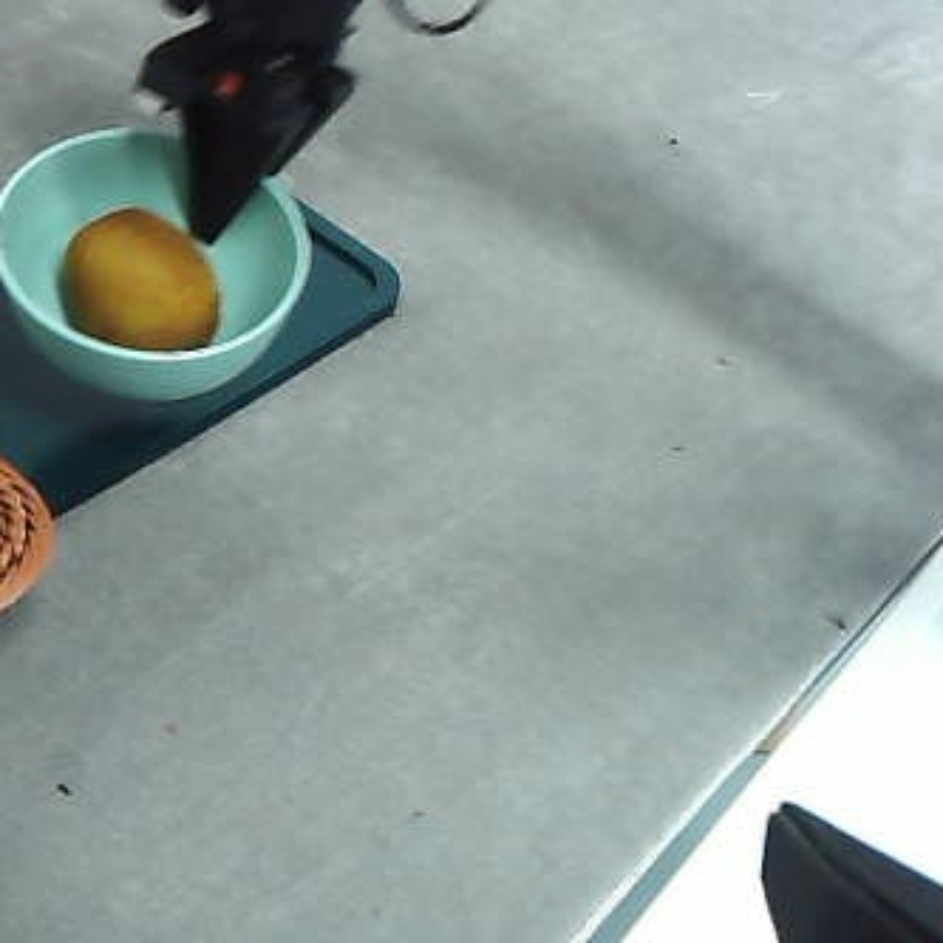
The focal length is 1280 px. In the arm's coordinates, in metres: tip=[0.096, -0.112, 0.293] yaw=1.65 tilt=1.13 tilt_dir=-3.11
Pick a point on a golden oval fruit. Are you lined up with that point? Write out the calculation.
Golden oval fruit: pixel (137, 278)
Going straight down, the gripper lands: below the picture
Gap right in the picture ≈ -0.047 m
Gap up in the picture ≈ 0.382 m
Picture right, in the arm's axes = (cos(yaw), sin(yaw)) = (cos(1.65), sin(1.65)) = (-0.079, 0.997)
Picture up, in the arm's axes = (-sin(yaw), cos(yaw)) = (-0.997, -0.079)
Move = gap right * picture right + gap up * picture up = -0.047 * (-0.079, 0.997) + 0.382 * (-0.997, -0.079) = (-0.377, -0.077) m
New position = tip + move = (0.096, -0.112) + (-0.377, -0.077) = (-0.281, -0.189) m
Distance to move = sqrt((-0.377)^2 + (-0.077)^2) = 0.385 m
Lined up (within 0.02 m)? 0.385 >= 0.02, so no
